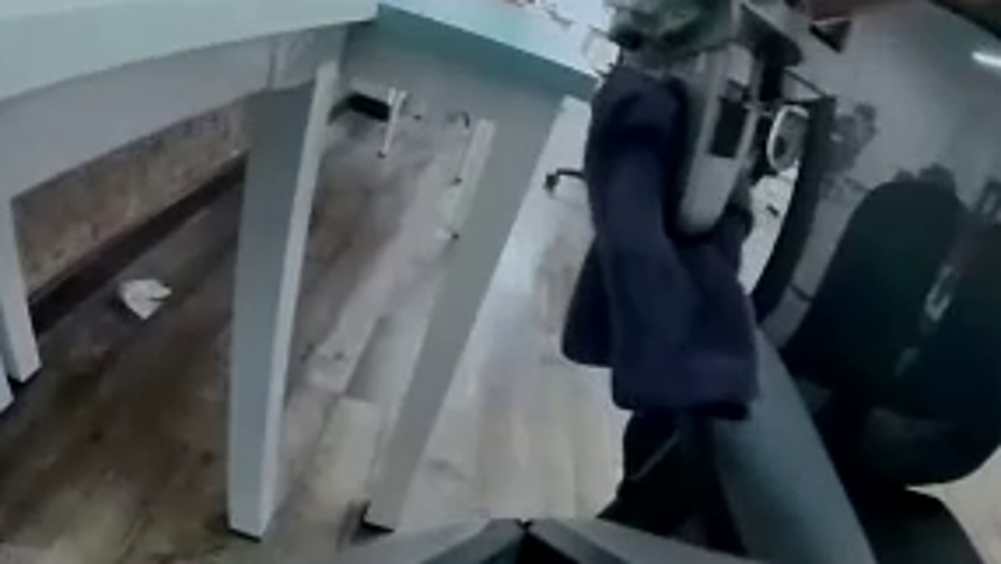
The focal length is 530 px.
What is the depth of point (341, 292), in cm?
133.1
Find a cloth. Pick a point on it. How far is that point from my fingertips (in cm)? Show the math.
Where the fingertips would meet: at (549, 505), depth ≈ 11.0 cm
Cloth: at (694, 310), depth ≈ 28.0 cm
Ahead = object depth - fingertip depth = 28.0 - 11.0 = 17.0 cm
Right of the fingertips ≈ 9.1 cm
Down from the fingertips ≈ -2.7 cm
Total distance = sqrt(ahead^2 + right^2 + down^2) = sqrt(17.0^2 + 9.1^2 + (-2.7)^2) = 19.5 cm
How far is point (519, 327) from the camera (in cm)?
147.5
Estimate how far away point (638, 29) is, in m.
0.287
